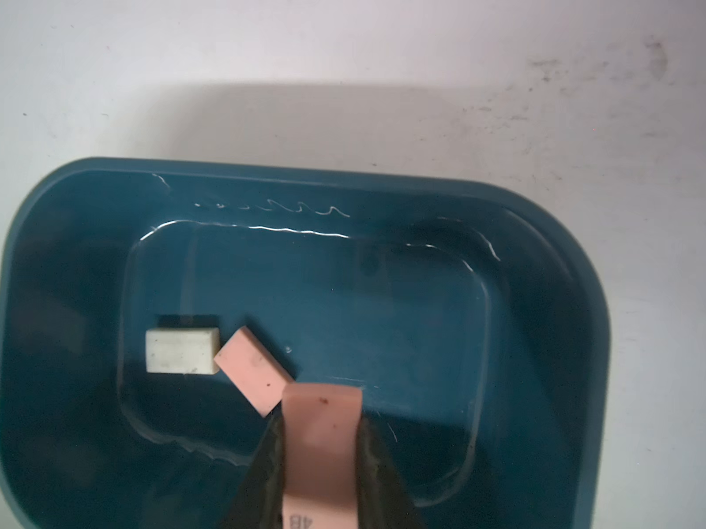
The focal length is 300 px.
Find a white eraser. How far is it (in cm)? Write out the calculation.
Position in the image: (183, 351)
Edge pixels: (145, 350), (219, 350)
Apparent size = 219 − 145 = 74 px
Real size ≈ 4.7 cm
Distance = focal length × real size / apparent size = 300 × 4.7 / 74 = 19.1 cm
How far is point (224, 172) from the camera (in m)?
0.114
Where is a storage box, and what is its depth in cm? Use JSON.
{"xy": [43, 298], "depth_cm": 14.6}
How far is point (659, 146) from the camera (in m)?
0.146
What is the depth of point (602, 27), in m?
0.150
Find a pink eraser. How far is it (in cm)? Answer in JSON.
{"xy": [322, 402], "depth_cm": 8.4}
